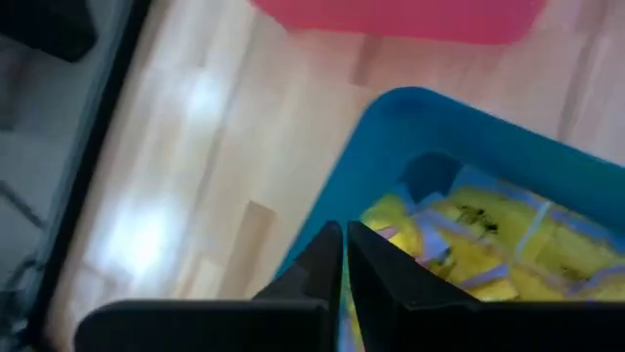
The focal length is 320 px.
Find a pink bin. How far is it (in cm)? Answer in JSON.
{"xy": [472, 21], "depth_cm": 17.8}
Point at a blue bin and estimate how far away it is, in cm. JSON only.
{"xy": [422, 135], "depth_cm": 15.7}
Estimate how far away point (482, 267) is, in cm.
14.2
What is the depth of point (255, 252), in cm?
22.1
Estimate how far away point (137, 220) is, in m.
0.28
